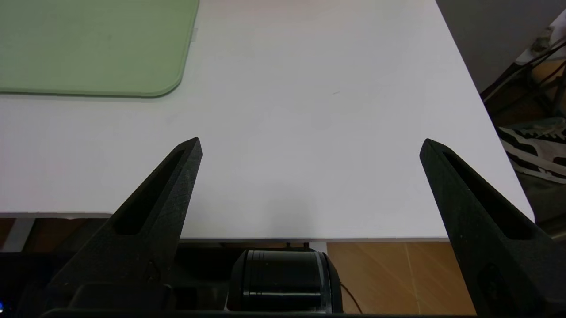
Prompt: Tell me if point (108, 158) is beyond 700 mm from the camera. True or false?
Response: false

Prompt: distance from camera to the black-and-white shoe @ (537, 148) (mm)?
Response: 870 mm

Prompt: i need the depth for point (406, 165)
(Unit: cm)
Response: 32.8 cm

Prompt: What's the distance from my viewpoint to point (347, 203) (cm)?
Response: 30.1 cm

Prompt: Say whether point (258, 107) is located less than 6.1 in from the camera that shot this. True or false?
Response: false

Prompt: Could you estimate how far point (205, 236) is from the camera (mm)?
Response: 274 mm

